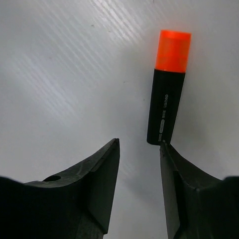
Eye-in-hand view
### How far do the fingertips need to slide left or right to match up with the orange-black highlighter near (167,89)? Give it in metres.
That's 0.023 m right.

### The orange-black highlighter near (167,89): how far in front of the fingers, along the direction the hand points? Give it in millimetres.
47 mm or so.

